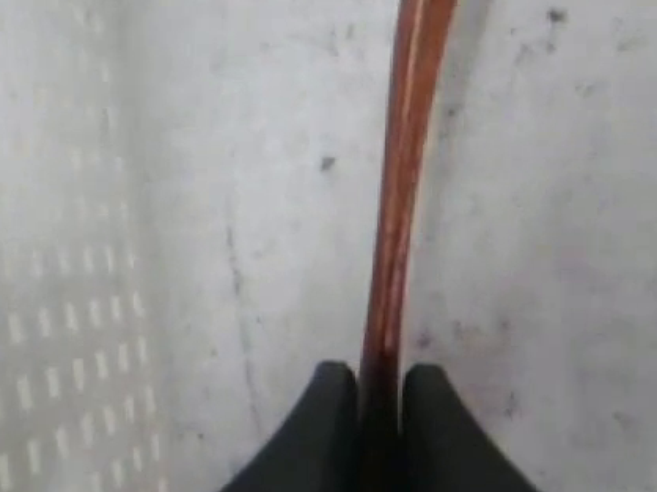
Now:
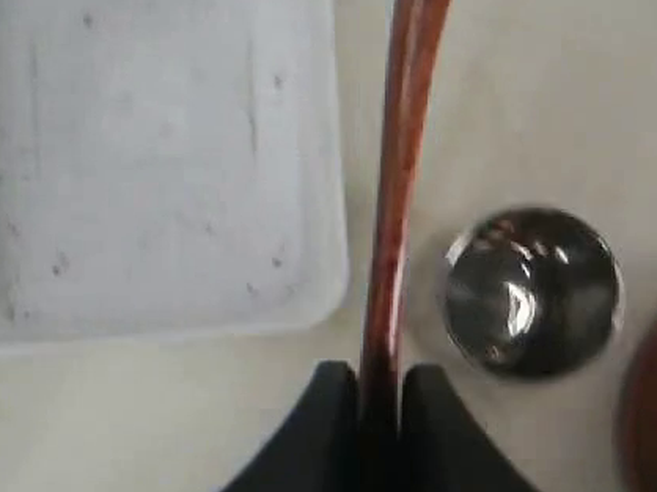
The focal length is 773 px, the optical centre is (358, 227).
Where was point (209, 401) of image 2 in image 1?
out of view
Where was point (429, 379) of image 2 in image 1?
on the gripper
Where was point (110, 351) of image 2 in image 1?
out of view
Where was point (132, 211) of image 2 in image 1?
out of view
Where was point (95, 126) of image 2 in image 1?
hidden
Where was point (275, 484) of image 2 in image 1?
on the gripper
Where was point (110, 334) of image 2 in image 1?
out of view
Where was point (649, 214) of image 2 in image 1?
out of view
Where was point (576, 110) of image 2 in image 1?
out of view
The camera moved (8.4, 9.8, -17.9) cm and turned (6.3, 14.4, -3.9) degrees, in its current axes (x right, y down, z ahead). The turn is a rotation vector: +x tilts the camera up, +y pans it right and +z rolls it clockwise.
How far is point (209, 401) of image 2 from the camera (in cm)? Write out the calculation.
In image 1: out of view, so can't triangulate
Depth ≈ 32.9 cm
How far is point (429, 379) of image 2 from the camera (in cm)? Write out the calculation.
In image 1: it moves with the camera, so can't triangulate
Depth ≈ 11.6 cm
